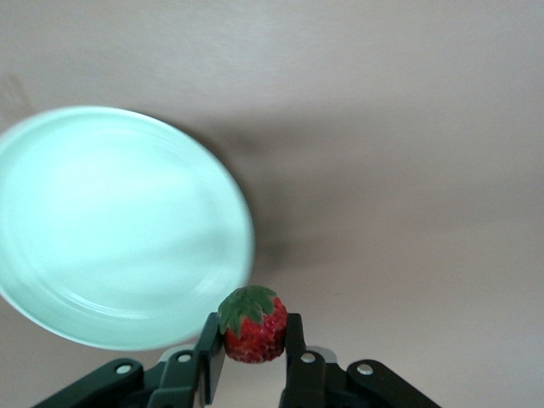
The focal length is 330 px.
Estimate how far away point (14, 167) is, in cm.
23.1
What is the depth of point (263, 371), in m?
0.332
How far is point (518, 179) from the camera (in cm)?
28.9
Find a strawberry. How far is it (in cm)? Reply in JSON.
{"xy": [252, 323], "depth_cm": 13.3}
